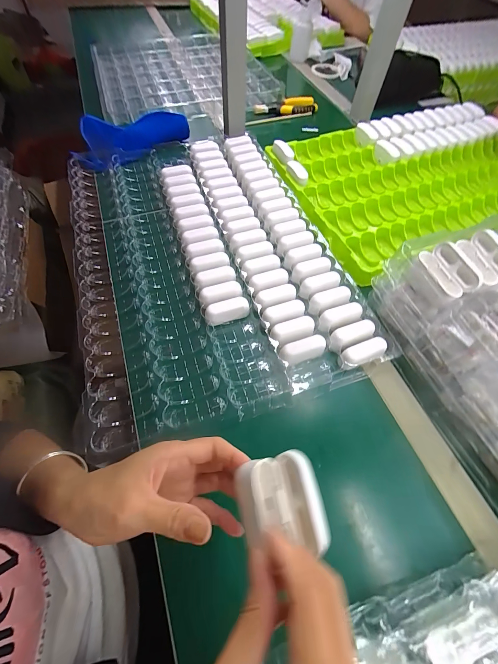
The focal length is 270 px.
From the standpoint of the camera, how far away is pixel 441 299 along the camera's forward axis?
1.018ft

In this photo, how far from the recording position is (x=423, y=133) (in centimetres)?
61.2

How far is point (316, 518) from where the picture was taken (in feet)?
0.603

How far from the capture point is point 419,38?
92.7 cm

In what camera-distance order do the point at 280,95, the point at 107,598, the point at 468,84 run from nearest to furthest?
the point at 107,598
the point at 280,95
the point at 468,84

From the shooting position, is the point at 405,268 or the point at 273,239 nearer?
the point at 405,268

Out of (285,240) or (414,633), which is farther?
(285,240)

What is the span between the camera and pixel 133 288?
1.379 feet

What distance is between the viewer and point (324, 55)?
0.857 meters

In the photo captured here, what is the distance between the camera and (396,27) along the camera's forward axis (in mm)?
538

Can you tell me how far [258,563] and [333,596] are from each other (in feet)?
0.147

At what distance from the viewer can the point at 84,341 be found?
1.124ft

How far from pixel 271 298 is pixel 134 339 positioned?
0.202m

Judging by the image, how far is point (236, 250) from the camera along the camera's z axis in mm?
439

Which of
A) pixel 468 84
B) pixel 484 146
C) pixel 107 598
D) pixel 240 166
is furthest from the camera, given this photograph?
pixel 468 84

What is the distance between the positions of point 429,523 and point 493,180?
66.0cm

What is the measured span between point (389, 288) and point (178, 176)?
0.432 meters

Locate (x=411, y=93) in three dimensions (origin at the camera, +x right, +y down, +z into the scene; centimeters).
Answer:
(45.4, -66.6, 75.9)

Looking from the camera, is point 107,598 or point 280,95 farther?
point 280,95

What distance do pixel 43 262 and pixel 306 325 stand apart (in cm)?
117.5

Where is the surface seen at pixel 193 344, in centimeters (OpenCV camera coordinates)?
(-7.7, 1.7, 37.8)

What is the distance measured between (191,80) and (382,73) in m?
0.489

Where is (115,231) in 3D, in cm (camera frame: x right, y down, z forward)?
(-23.5, -17.8, 47.8)
